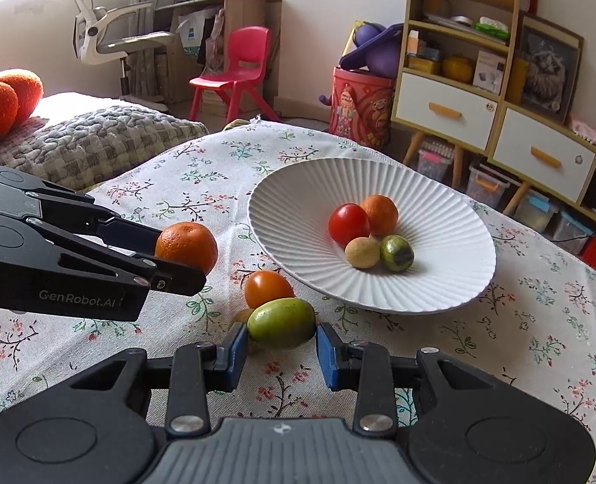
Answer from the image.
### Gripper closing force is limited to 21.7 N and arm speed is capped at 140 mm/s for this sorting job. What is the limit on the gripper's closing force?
The gripper's closing force is limited to 21.7 N.

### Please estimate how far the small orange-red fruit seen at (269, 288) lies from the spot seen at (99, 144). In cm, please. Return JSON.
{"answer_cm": 33.8}

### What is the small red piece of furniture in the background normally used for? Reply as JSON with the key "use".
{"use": "sitting on"}

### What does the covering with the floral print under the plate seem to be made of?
It seems to be made of woven fabric.

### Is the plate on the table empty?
No, it isn't.

